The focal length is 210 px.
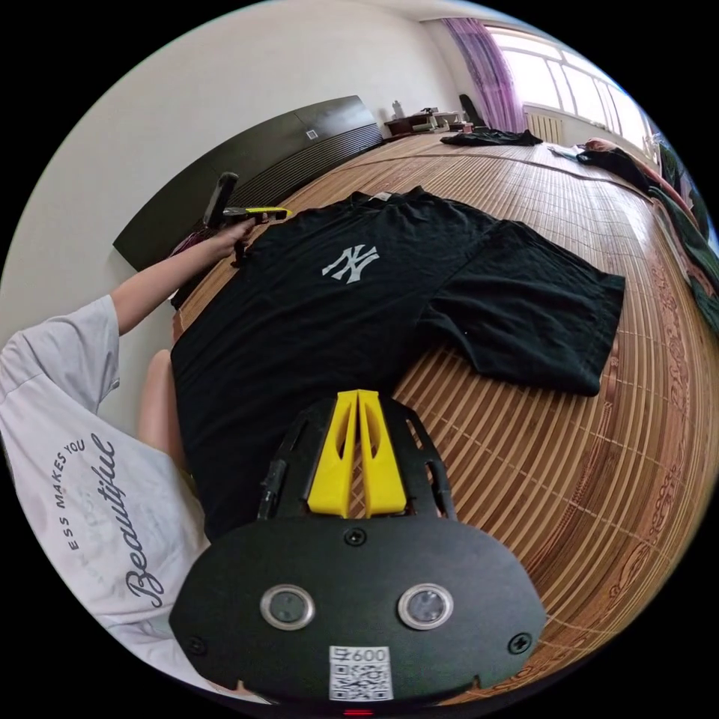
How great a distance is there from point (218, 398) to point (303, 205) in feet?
2.72

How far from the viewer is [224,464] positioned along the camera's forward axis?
257 mm

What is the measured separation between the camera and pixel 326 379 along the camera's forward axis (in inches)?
9.88

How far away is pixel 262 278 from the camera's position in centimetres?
45.8

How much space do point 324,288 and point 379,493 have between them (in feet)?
1.09

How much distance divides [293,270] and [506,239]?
403 millimetres

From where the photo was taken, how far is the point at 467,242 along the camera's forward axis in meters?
0.26

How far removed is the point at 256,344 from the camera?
343 mm

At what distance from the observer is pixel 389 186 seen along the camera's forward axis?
0.48 meters

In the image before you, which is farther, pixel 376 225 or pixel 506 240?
pixel 376 225

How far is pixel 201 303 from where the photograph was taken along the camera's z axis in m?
0.63

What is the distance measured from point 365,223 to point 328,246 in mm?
97

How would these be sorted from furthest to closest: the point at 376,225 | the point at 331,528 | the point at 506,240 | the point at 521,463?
1. the point at 376,225
2. the point at 506,240
3. the point at 521,463
4. the point at 331,528

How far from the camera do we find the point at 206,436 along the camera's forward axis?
0.979ft

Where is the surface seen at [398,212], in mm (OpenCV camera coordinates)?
(82, -331, 366)

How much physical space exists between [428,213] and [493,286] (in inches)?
9.46

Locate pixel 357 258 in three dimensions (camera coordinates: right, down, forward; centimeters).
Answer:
(-0.4, -19.6, 34.1)

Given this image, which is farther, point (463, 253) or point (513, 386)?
point (463, 253)

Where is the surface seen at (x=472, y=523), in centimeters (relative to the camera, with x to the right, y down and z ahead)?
(9.4, 12.6, 13.1)

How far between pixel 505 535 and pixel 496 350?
0.17 m

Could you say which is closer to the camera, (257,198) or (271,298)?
(271,298)

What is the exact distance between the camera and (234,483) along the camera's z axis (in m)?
0.24

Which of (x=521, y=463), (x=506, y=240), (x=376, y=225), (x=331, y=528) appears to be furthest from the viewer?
(x=376, y=225)
